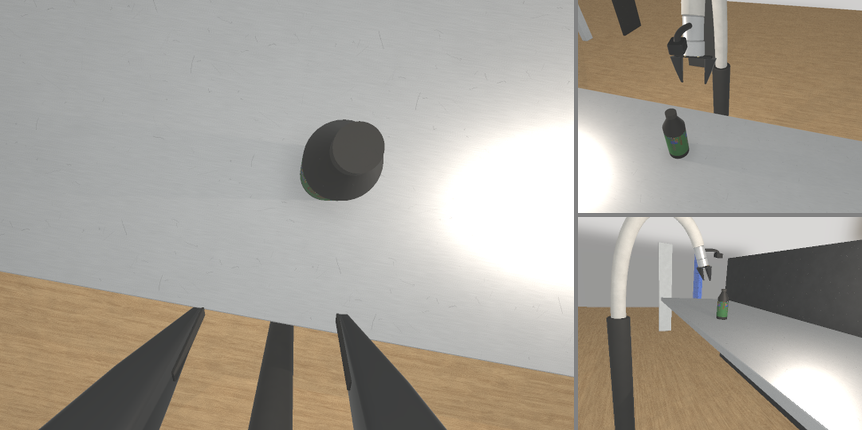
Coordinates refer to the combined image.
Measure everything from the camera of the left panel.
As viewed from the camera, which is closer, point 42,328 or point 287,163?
point 287,163

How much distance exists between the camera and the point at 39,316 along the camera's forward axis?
1087 millimetres

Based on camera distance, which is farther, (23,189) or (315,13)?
(23,189)

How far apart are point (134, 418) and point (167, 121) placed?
31.7cm

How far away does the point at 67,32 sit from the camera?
12.45 inches

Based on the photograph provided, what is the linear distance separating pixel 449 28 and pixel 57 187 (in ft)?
1.666

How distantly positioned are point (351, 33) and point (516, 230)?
0.305 metres

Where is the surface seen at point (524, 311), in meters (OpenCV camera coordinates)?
(0.288, 0.117, 0.318)

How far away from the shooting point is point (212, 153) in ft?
1.047

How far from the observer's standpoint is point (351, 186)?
0.185 metres

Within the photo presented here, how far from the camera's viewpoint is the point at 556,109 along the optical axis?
11.96 inches

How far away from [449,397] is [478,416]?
5.48 inches

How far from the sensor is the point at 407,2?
30.2 centimetres

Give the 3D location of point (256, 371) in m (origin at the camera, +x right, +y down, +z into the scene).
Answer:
(-0.125, 0.643, 1.072)

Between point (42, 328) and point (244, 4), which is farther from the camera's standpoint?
point (42, 328)

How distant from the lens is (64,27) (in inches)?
12.44

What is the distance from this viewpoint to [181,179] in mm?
322
